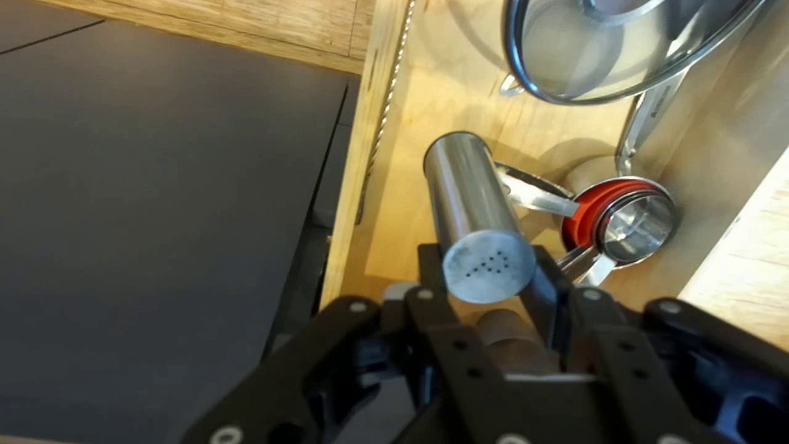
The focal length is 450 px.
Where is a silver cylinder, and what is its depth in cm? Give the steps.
Pixel: (489, 264)
Endpoints: (435, 226), (511, 209)
Span in pixels = √((511 − 435)² + (226 − 209)²) = 78 px
True span ≈ 2.9 cm
Distance from the camera = focal length × true span / span in pixels = 450 × 2.9 / 78 = 16.7 cm
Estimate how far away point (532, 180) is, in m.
0.33
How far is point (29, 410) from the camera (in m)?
0.22
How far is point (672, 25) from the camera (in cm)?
30.0
